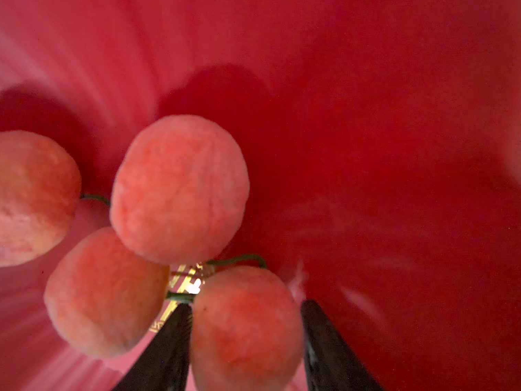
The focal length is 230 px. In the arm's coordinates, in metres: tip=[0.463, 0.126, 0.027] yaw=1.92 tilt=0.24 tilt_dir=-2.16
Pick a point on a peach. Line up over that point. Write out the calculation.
Peach: pixel (244, 335)
Where the gripper would land: (247, 315)
Gap right in the image ~ 0.002 m
Gap up in the image ~ 0.010 m (measured in the arm's xy plane; from this camera angle, the point appears below the landing spot)
Image right, in the arm's axes = (cos(yaw), sin(yaw)) = (cos(1.92), sin(1.92)) = (-0.342, 0.940)
Image up, in the arm's axes = (-sin(yaw), cos(yaw)) = (-0.940, -0.342)
Move = gap right * image right + gap up * image up = 0.002 * (-0.342, 0.940) + 0.010 * (-0.940, -0.342) = (-0.010, -0.002) m
Target = tip + move = (0.463, 0.126) + (-0.010, -0.002) = (0.453, 0.124) m
Length of the move = sqrt((-0.010)**2 + (-0.002)**2) = 0.010 m
Lined up before the move (within 0.02 m)? 0.010 < 0.02, so yes
